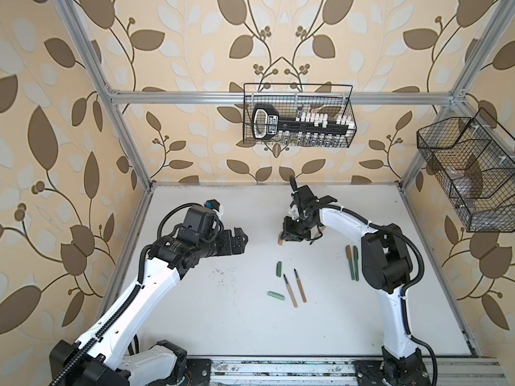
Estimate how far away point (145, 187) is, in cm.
127.7
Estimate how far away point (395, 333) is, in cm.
62.4
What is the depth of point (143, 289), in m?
0.468
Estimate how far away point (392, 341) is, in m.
0.643
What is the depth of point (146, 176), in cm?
124.7
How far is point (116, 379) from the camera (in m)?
0.415
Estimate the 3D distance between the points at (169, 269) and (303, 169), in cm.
86.5
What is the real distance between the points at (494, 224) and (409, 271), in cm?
27.8
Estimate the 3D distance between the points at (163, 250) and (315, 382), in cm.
56.2
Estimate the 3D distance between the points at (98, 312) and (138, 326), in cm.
59.9
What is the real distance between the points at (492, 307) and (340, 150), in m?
0.729
